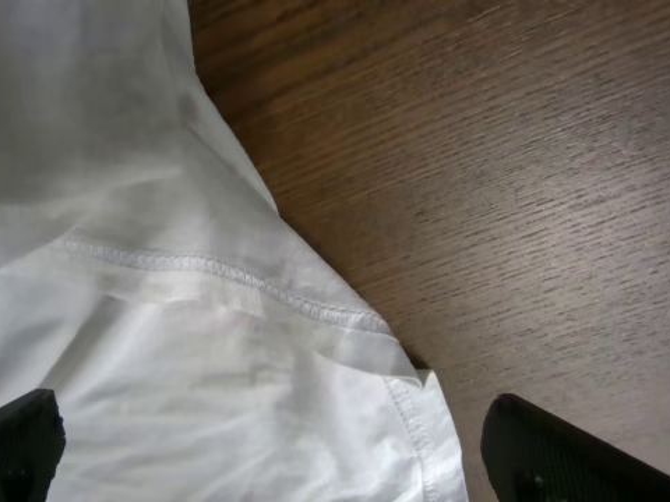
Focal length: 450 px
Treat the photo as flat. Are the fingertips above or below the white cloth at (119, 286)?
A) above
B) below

B) below

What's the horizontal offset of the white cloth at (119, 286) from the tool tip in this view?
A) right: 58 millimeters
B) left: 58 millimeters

B) left: 58 millimeters

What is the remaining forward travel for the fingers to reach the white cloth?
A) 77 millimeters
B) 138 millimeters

A) 77 millimeters

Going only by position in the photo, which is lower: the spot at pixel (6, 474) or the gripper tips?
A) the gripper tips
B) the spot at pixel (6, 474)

B) the spot at pixel (6, 474)

